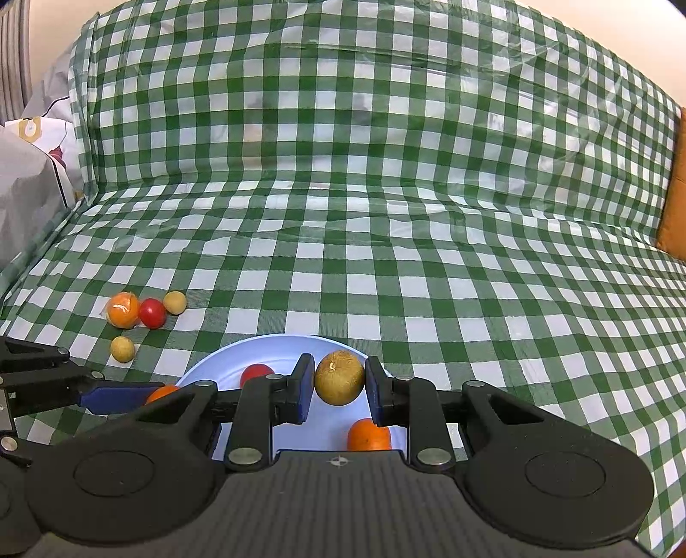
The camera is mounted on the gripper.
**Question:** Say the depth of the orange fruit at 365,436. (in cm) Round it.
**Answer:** about 20 cm

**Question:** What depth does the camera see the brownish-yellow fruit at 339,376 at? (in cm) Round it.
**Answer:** about 13 cm

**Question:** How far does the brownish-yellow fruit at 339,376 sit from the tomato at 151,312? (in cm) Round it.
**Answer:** about 25 cm

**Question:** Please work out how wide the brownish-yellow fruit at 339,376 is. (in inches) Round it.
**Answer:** about 1 in

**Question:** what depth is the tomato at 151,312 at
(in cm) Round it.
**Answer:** about 29 cm

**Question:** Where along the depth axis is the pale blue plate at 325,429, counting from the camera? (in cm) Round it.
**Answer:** about 23 cm

